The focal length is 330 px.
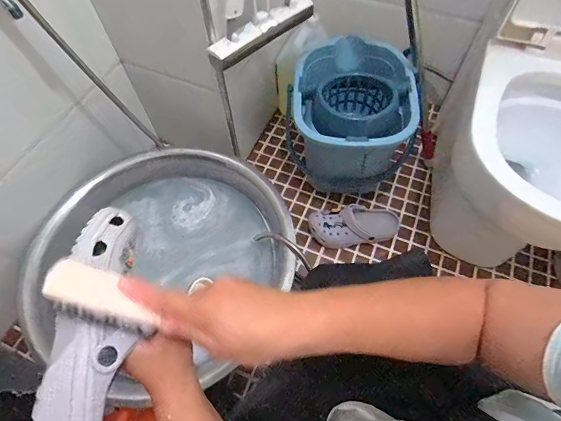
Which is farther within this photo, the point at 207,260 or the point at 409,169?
the point at 409,169

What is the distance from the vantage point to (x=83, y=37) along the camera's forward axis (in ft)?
2.481

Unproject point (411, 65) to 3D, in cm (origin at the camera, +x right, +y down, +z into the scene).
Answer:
(33.2, -36.7, 84.2)

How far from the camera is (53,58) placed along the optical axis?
0.681 m

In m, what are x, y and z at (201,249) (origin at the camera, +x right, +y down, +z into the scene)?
(-0.202, 0.100, 0.850)

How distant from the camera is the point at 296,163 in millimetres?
1053

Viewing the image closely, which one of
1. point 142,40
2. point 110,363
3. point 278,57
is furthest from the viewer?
point 278,57

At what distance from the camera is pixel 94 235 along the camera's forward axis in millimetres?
317

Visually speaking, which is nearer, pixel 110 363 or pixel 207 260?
pixel 110 363

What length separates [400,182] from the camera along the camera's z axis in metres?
1.034

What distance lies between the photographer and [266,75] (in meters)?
1.041

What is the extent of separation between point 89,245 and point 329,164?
815 mm

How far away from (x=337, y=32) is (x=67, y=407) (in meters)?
1.214

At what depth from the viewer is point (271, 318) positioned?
0.278 metres

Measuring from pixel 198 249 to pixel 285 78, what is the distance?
59.7 centimetres

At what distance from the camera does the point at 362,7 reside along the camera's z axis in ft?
3.309

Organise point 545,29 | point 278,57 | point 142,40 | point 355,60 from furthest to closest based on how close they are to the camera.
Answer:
1. point 278,57
2. point 355,60
3. point 142,40
4. point 545,29

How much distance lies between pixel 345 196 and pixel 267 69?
461 mm

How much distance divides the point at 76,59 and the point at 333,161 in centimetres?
69.5

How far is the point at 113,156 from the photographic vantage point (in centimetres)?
94.5

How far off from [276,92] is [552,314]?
949 mm

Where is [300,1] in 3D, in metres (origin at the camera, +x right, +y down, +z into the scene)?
(0.044, -0.459, 0.731)

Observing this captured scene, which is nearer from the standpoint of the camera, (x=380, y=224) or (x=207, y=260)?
(x=207, y=260)
